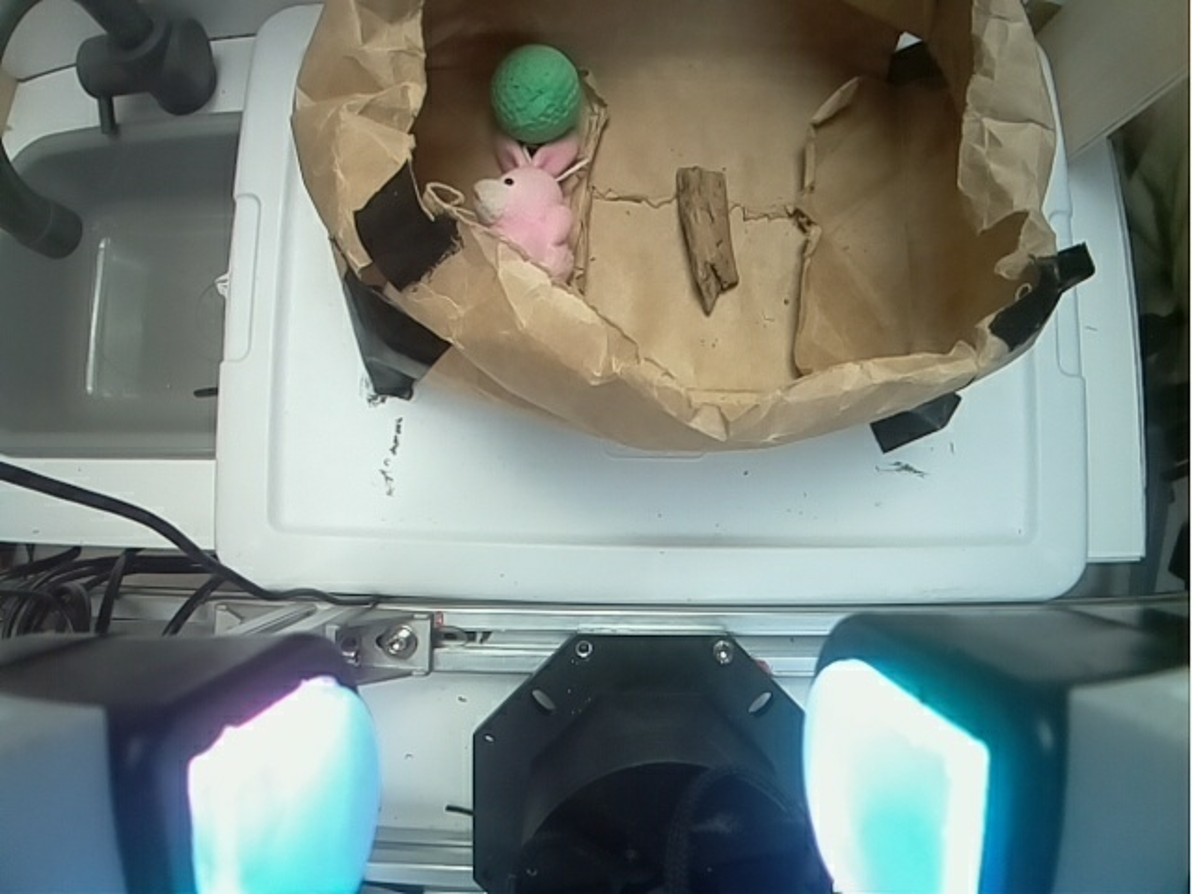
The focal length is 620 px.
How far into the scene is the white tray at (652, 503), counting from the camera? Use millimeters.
278 mm

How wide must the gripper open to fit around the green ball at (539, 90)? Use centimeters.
3.9 cm

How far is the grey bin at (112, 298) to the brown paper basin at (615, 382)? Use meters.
0.308 m

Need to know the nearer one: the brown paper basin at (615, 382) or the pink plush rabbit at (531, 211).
the brown paper basin

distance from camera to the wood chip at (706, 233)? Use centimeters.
27.2 cm

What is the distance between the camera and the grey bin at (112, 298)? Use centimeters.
31.3 cm

